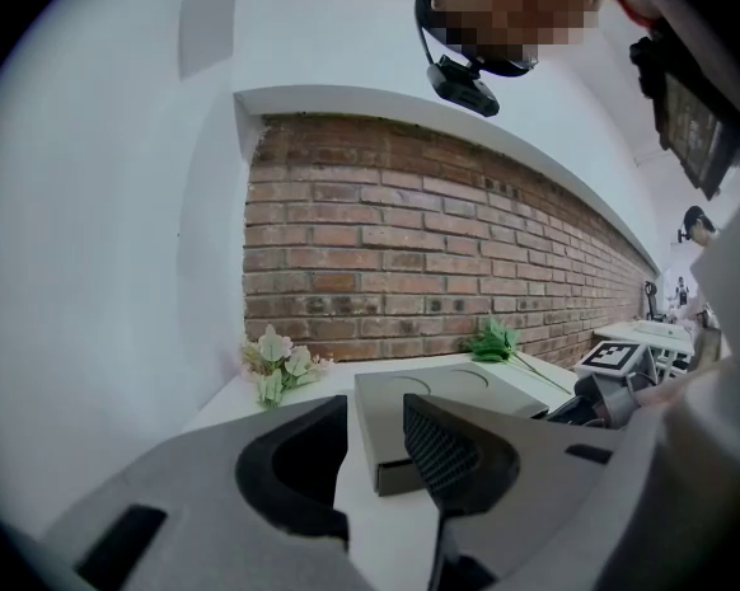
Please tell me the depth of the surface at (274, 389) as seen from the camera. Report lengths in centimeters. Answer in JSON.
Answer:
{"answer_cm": 27.8}
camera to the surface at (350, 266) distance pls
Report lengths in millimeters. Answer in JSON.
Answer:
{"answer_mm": 481}
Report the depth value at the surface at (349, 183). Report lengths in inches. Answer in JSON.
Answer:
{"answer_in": 18.6}
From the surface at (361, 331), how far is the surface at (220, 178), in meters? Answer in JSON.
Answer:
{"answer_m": 0.496}
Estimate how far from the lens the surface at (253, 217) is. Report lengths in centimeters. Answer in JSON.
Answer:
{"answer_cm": 43.4}
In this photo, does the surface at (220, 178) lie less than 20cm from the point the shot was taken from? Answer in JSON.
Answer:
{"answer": false}
